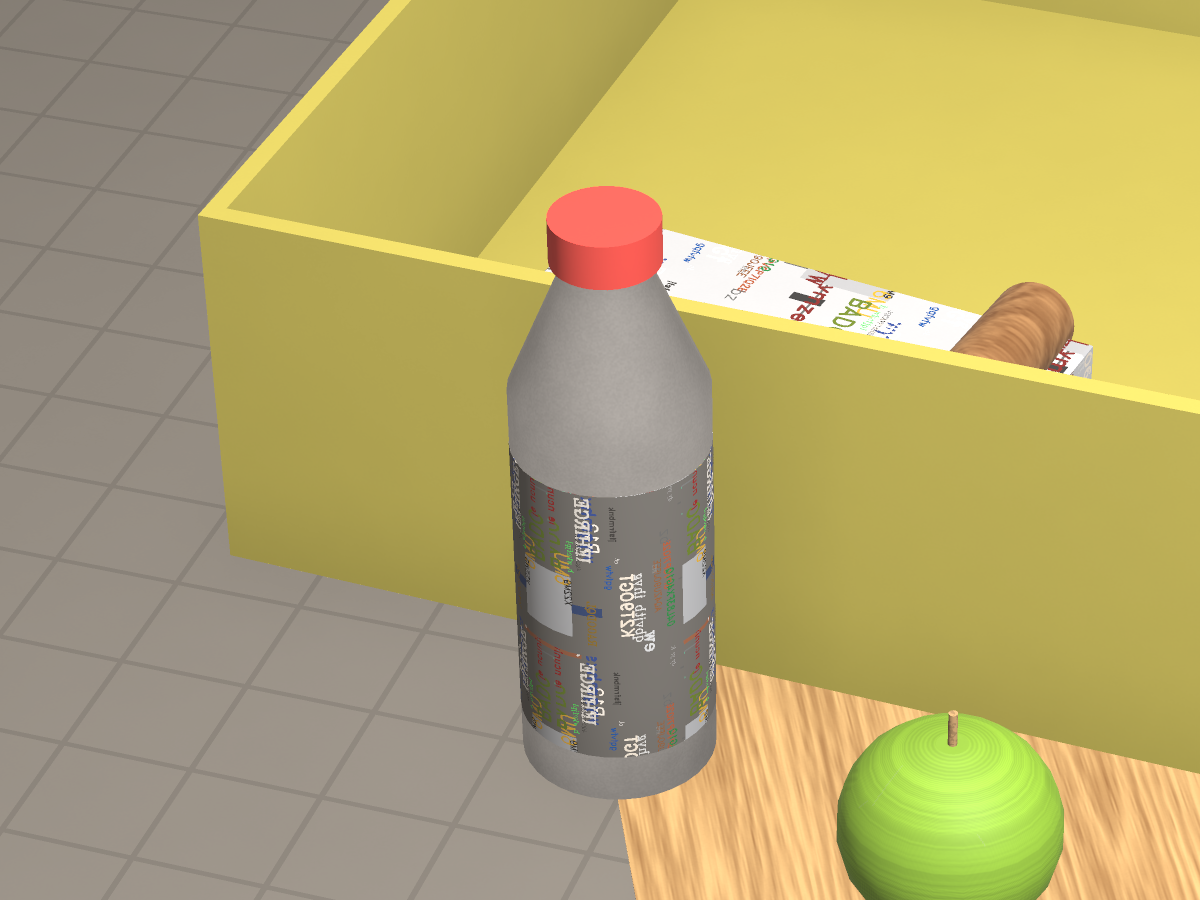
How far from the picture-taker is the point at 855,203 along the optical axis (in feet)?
4.597

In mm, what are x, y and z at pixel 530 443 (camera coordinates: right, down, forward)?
(-18, -2, 1097)

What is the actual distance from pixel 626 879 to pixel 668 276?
0.780ft

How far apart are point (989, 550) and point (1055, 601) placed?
0.075 ft

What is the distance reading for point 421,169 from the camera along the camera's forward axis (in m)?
1.319

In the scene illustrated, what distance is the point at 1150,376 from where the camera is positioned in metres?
1.313

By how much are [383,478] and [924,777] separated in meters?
0.214

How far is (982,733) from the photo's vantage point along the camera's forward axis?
3.572 feet

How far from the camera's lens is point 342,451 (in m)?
1.213

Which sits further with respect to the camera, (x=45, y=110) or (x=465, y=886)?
(x=45, y=110)

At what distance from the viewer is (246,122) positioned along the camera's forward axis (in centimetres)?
146.1

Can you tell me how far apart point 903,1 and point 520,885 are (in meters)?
0.495

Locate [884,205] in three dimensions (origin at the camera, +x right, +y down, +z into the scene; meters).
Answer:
(0.095, -0.082, 1.400)

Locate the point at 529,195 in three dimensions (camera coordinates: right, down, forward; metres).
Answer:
(-0.024, -0.086, 1.411)

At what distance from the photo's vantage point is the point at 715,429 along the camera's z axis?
3.790 ft

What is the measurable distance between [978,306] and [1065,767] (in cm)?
23.0

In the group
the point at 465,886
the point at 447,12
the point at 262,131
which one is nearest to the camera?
the point at 465,886

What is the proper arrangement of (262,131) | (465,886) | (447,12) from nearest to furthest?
1. (465,886)
2. (447,12)
3. (262,131)

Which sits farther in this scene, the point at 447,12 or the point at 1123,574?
the point at 447,12

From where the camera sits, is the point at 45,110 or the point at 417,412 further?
the point at 45,110

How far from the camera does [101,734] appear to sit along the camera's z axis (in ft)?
3.887

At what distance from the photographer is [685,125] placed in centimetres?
144.6

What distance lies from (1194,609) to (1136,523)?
0.030m
